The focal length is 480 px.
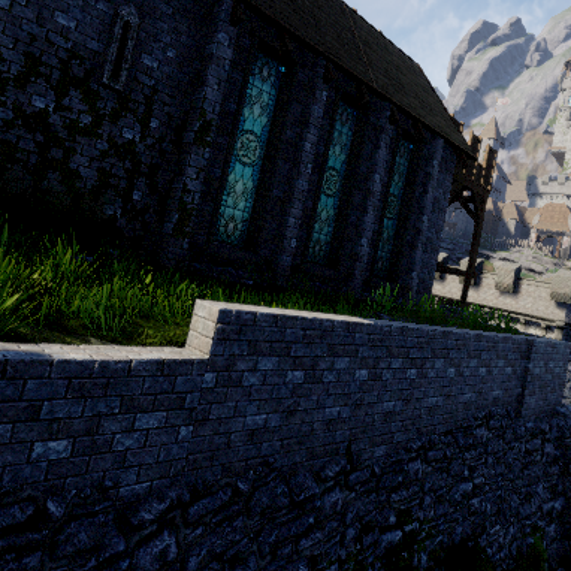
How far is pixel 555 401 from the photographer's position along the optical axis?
47.5 ft

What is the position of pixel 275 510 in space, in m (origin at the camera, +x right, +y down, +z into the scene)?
(-0.10, 2.93, 6.80)

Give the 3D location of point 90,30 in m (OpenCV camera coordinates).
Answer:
(-3.51, -4.61, 8.29)

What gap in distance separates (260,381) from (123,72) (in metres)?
6.37

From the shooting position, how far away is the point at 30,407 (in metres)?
4.53

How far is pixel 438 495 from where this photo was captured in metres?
9.79

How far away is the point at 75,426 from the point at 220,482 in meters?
2.08

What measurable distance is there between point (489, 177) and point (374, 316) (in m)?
17.0

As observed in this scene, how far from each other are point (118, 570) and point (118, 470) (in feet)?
3.12

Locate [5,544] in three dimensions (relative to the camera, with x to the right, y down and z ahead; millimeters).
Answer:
(-2367, 2162, 4527)

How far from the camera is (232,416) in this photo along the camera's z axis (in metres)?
6.14

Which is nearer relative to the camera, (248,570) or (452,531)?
(248,570)

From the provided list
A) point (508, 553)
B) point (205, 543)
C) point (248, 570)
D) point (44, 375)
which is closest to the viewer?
point (44, 375)

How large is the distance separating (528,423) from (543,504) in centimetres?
225

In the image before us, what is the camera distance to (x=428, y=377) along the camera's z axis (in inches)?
365

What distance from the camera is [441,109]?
16965 millimetres

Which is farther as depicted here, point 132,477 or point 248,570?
point 248,570

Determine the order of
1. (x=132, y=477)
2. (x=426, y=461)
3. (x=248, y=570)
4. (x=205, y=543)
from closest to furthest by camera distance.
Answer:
(x=132, y=477)
(x=205, y=543)
(x=248, y=570)
(x=426, y=461)

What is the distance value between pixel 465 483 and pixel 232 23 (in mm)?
10868

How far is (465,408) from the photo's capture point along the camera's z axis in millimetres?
10583

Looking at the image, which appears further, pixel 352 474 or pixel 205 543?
pixel 352 474

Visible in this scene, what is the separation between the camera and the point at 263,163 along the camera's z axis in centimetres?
1142

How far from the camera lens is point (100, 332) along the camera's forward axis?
5961 millimetres
